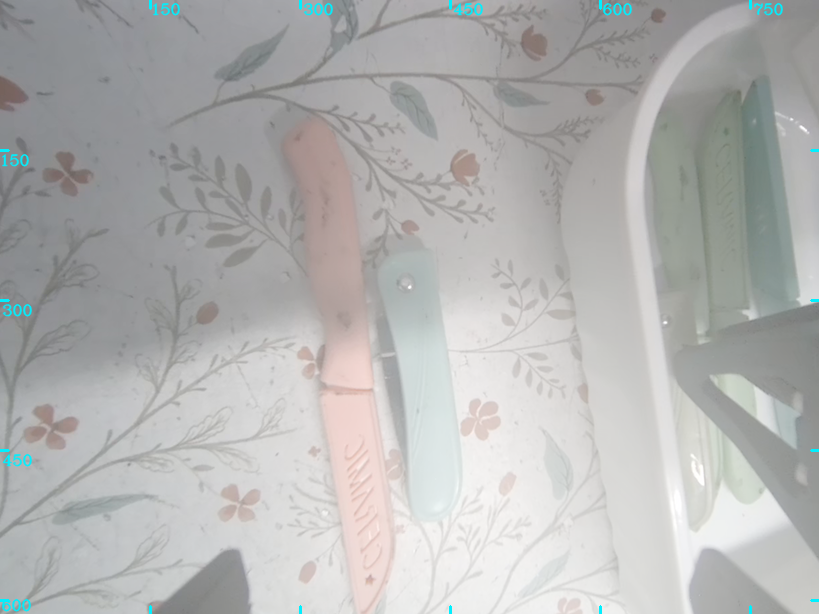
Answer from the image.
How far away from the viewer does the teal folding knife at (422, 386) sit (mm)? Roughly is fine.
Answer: Relative to the camera, the teal folding knife at (422, 386) sits at a depth of 166 mm.
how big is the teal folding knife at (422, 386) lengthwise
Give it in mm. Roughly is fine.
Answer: The real-world length of the teal folding knife at (422, 386) comes to approximately 97 mm.
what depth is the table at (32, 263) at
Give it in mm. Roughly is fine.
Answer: Along the camera's viewing axis, the table at (32, 263) is 140 mm out.
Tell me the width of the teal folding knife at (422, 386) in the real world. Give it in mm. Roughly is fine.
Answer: To grasp the teal folding knife at (422, 386), the gripper must open about 24 mm.
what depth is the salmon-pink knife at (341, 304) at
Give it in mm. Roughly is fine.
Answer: The distance between the lens and the salmon-pink knife at (341, 304) is 156 mm.
